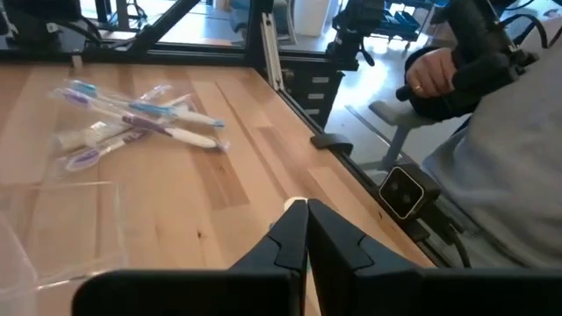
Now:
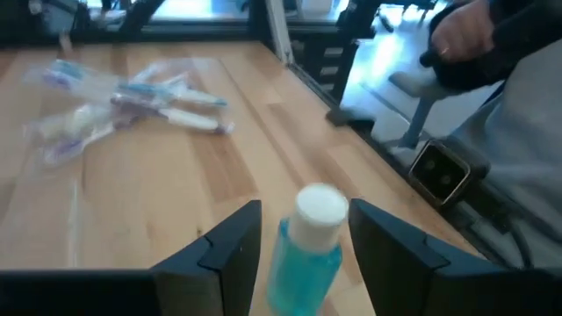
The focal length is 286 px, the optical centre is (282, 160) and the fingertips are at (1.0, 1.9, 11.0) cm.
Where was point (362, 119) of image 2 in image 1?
[341, 144]
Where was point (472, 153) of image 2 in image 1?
[431, 177]
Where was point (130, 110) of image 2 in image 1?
[139, 127]
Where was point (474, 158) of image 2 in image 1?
[429, 181]
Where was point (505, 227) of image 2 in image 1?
[451, 240]
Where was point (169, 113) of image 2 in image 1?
[173, 132]
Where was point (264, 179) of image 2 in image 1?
[254, 192]
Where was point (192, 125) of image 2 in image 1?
[193, 143]
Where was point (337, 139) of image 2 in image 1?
[318, 160]
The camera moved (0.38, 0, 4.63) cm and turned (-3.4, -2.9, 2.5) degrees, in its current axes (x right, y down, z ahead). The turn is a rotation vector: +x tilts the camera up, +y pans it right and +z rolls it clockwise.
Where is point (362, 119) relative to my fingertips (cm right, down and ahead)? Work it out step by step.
Match in image 1: (341, 144)
Lens distortion: small
With the camera's turn undone = (341, 144) rotated by (3.4, 2.9, -2.5) degrees = (355, 124)
Parallax in x = 355 - 362 = -7 px, too small to triangulate
Depth by eye ≈ 34.8 cm
Right of the camera = (x - centre x) · depth / focal length = (362 - 282) · 34.8 / 286 = 9.7 cm
Down from the camera = (y - centre y) · depth / focal length = (119 - 160) · 34.8 / 286 = -5.0 cm
From the fingertips = (right, down, depth) - fingertips = (9.7, -5.0, 34.8) - (1.0, 1.9, 11.0) = (8.7, -6.9, 23.8) cm
Would the fingertips close on that exact spot? no
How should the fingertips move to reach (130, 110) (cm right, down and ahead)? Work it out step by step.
Match in image 1: (139, 127)
Lens distortion: small
With the camera's turn undone = (139, 127) rotated by (3.4, 2.9, -2.5) degrees = (154, 117)
Parallax in x = 154 - 130 = 24 px
Pixels from centre = 154 - 282 = -128 px
Depth = (focal length · move right - pixels from centre · move ahead) / parallax = (286 · 0.38 - (-128) · 4.63) / 24 = (108.68 - (-592.64)) / 24 = 701.32 / 24 = 29.2 cm
Right of the camera ≈ -15.7 cm
Down from the camera ≈ -5.2 cm
From the fingertips = (right, down, depth) - fingertips = (-15.7, -5.2, 29.2) - (1.0, 1.9, 11.0) = (-16.7, -7.1, 18.2) cm
Would the fingertips close on that exact spot? no
